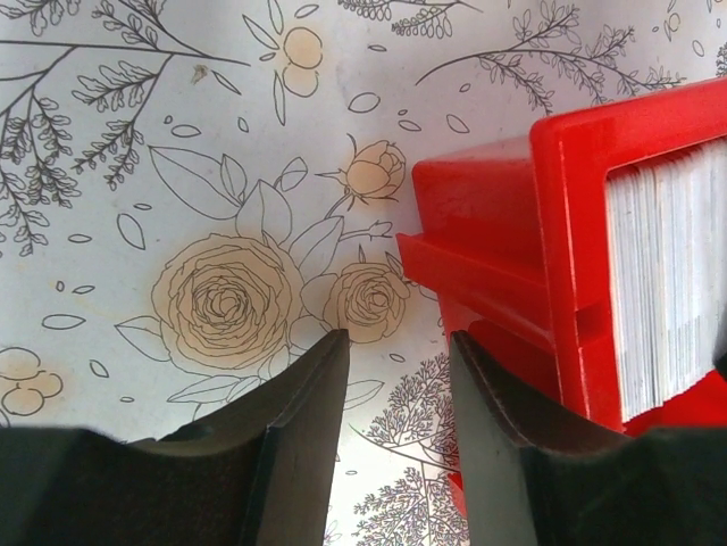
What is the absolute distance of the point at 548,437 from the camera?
0.230 feet

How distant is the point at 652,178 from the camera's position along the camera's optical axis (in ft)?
0.280

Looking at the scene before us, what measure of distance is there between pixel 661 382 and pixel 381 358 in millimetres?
83

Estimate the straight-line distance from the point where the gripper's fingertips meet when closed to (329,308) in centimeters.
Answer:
2.3

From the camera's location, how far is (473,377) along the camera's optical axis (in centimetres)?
10.5

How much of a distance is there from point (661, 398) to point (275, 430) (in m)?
0.082

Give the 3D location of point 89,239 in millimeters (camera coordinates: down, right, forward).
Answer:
(-8, -67, 125)

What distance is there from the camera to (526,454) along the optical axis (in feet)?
0.196

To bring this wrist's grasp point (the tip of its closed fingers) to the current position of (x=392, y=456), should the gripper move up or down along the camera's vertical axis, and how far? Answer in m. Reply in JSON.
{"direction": "down", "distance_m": 0.043}

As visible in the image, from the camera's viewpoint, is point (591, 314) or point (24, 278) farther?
point (24, 278)

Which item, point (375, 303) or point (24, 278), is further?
point (375, 303)

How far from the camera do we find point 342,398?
0.451 ft

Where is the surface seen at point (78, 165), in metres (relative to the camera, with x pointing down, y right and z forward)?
(-0.025, -0.067, 0.121)

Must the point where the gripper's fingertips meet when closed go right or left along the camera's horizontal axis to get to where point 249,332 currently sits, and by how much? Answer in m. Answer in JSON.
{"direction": "left", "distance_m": 0.044}

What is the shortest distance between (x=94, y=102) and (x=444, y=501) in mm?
167

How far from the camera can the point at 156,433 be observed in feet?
0.460

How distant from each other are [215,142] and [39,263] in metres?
0.051

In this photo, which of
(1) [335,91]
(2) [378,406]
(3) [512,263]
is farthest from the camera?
(2) [378,406]

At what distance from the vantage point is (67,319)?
127mm

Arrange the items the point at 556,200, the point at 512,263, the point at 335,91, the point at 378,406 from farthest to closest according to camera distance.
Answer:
the point at 378,406, the point at 335,91, the point at 512,263, the point at 556,200

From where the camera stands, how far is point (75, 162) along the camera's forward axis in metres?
0.121

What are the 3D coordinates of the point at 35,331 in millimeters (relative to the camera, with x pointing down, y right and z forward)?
(14, -80, 126)

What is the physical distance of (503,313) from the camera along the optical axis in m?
0.103

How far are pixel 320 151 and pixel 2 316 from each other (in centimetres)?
8.7

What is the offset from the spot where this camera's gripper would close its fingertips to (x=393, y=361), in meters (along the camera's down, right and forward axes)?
(0.009, -0.001, 0.011)

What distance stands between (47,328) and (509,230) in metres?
0.114

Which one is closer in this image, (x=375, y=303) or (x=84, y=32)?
(x=84, y=32)
